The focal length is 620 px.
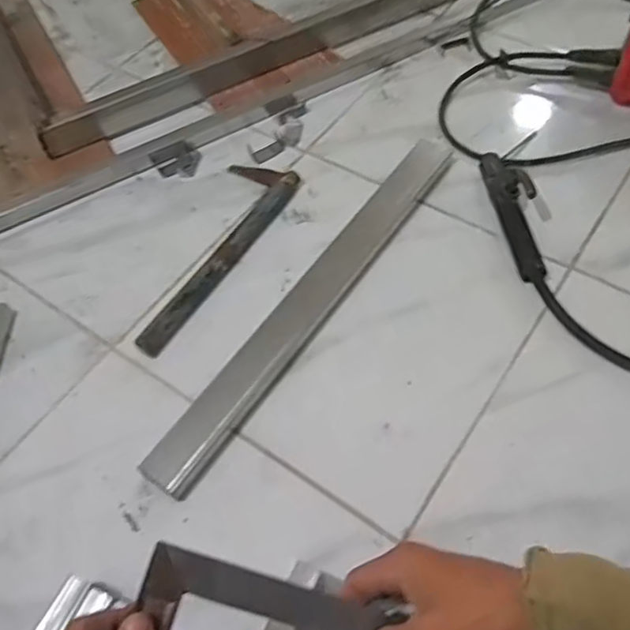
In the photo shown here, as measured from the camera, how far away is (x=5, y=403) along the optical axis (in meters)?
0.715

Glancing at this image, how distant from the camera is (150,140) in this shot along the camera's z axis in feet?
3.159

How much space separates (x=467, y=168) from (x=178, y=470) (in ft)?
1.827

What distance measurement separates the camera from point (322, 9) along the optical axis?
1.151 metres

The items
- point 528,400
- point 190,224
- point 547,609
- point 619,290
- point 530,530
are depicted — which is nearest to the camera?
point 547,609

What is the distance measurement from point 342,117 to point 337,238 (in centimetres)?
26.3

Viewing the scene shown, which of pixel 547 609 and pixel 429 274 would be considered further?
pixel 429 274

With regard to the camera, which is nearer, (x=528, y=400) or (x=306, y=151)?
(x=528, y=400)

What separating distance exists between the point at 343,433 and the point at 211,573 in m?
0.284

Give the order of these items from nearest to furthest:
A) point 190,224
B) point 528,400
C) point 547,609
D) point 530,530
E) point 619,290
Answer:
point 547,609, point 530,530, point 528,400, point 619,290, point 190,224

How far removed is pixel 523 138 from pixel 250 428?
0.599 metres

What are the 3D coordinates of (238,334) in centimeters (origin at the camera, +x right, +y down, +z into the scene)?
(-9.4, 2.4, 75.0)

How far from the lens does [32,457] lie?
26.81 inches

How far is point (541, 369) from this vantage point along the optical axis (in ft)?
2.252

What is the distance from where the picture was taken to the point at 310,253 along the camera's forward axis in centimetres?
80.9

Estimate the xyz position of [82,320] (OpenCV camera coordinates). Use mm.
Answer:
(-290, 7, 765)

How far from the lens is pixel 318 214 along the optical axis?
84.8 centimetres

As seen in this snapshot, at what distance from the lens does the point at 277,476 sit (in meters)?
0.645

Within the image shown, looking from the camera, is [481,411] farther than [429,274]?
No

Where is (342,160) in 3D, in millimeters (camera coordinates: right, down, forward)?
(39, -225, 905)

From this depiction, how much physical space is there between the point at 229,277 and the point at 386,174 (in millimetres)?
273

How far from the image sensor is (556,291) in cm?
75.5

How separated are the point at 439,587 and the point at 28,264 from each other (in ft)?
2.235
